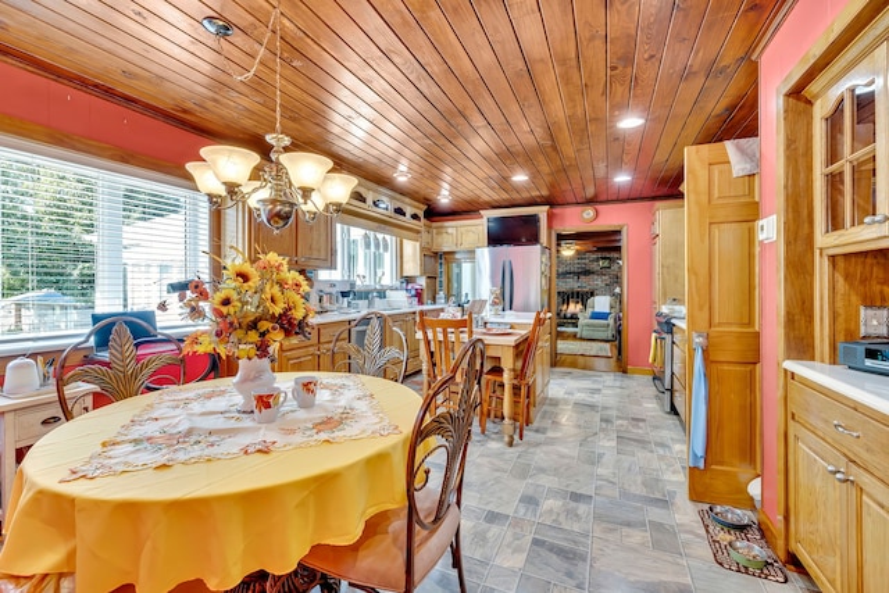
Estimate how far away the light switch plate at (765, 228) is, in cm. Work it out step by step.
Endpoints: (767, 216), (767, 243)
Real size ≈ 12.5 cm
Size in pixels = 243 - 216 = 27 px
Focal length ≈ 390 px
Depth = focal length * real size / size in pixels = 390 * 12.5 / 27 = 180.6 cm
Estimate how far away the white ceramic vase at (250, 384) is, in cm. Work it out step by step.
Endpoints: (251, 359), (251, 412)
Real size ≈ 19.7 cm
Size in pixels = 412 - 359 = 53 px
Depth = focal length * real size / size in pixels = 390 * 19.7 / 53 = 145.0 cm
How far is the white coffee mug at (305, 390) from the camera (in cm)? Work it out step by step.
Endpoints: (305, 375), (305, 408)
Real size ≈ 12.3 cm
Size in pixels = 408 - 375 = 33 px
Depth = focal length * real size / size in pixels = 390 * 12.3 / 33 = 145.4 cm
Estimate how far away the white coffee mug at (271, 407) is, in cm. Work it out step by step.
Endpoints: (269, 386), (269, 423)
Real size ≈ 11.9 cm
Size in pixels = 423 - 386 = 37 px
Depth = focal length * real size / size in pixels = 390 * 11.9 / 37 = 125.4 cm
